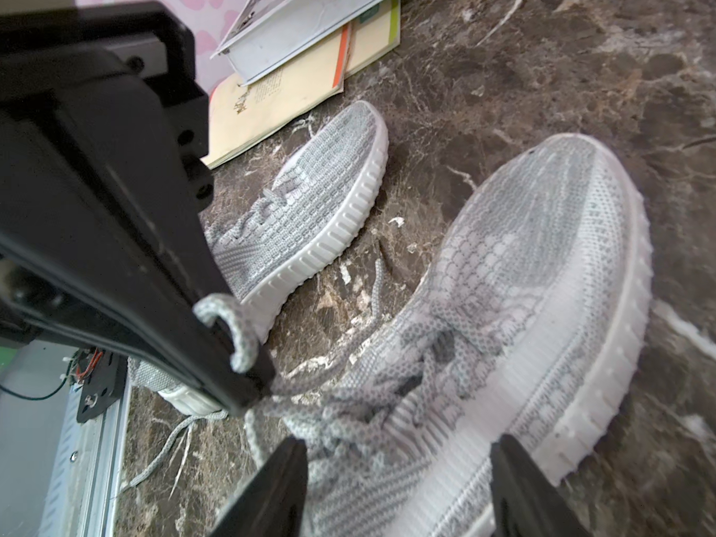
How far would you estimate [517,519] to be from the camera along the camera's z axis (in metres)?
0.08

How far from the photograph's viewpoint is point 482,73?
0.782ft

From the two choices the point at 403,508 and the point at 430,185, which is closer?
the point at 403,508

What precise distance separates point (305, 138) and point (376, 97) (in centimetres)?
8.6

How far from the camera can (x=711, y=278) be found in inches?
4.96

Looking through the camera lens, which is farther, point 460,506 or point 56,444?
point 56,444

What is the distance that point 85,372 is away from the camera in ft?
1.42

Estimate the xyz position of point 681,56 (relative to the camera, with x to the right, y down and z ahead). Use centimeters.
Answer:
(16.4, -10.0, 15.9)

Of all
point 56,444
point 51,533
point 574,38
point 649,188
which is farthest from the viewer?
point 56,444

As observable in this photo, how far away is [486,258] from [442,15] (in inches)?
9.64

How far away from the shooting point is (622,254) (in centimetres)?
11.9

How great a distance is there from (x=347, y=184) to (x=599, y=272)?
163 millimetres

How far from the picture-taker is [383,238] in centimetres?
24.3

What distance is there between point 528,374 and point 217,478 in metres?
0.23

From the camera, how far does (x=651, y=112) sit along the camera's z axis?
6.28 inches

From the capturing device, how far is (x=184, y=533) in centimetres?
26.3

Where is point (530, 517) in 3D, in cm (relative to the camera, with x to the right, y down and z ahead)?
(3.5, 4.6, 6.9)

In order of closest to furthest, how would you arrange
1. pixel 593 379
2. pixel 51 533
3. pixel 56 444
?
pixel 593 379
pixel 51 533
pixel 56 444

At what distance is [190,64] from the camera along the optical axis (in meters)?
0.12

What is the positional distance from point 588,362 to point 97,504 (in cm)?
41.8

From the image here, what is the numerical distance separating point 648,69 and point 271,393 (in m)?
0.23

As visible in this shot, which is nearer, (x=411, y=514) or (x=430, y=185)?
(x=411, y=514)

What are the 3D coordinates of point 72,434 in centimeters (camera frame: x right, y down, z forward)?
(-30.8, 16.7, 42.1)
